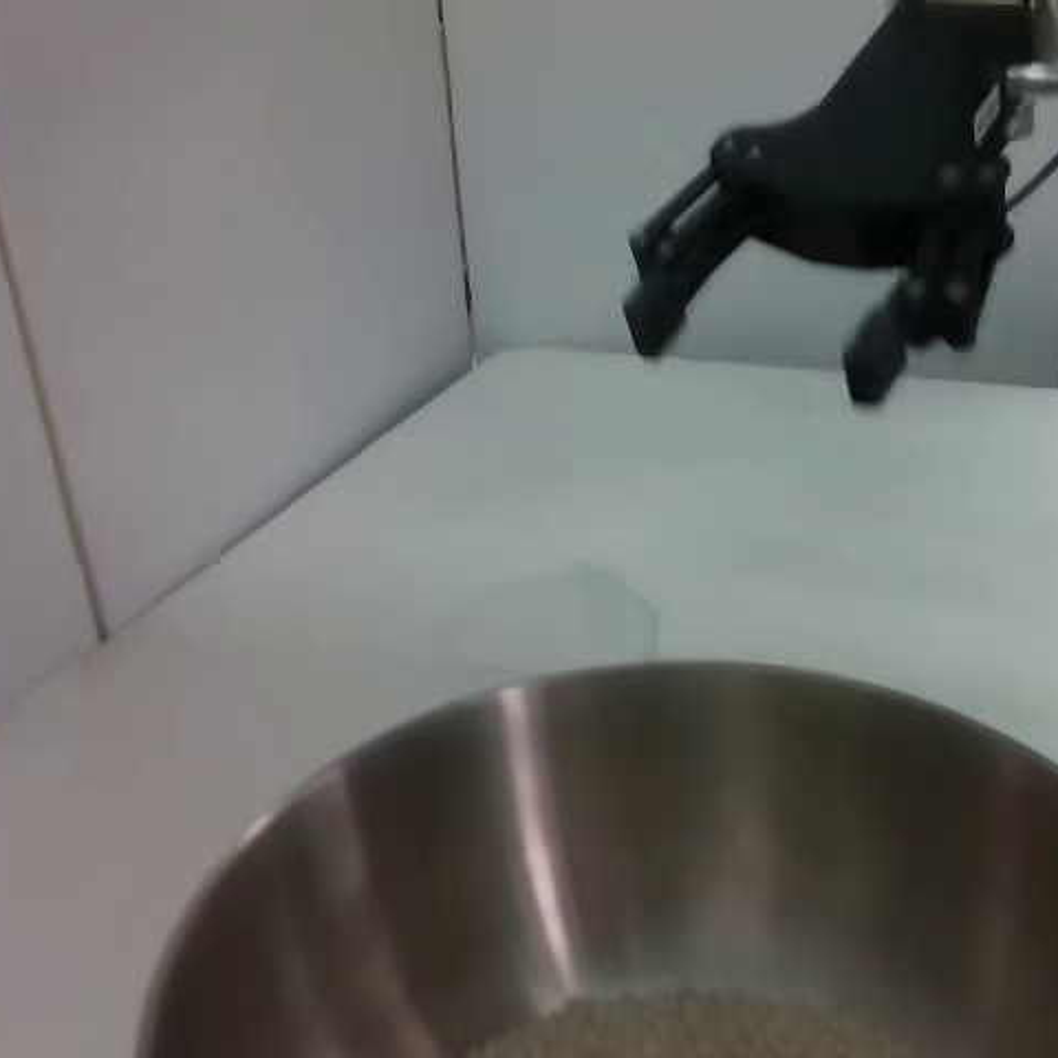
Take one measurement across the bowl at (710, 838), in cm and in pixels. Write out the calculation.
Actual size ≈ 9.1 cm
Opposite edges: (698, 662), (698, 988)
Apparent size = 988 - 662 = 326 px
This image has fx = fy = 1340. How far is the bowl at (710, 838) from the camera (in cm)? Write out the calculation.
Distance from the camera = focal length * actual size / apparent size = 1340 * 9.1 / 326 = 37.4 cm
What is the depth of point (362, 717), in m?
0.52
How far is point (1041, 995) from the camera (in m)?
0.32
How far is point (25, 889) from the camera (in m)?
0.44
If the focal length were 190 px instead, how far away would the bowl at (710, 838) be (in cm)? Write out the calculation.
Distance from the camera = focal length * actual size / apparent size = 190 * 9.1 / 326 = 5.3 cm
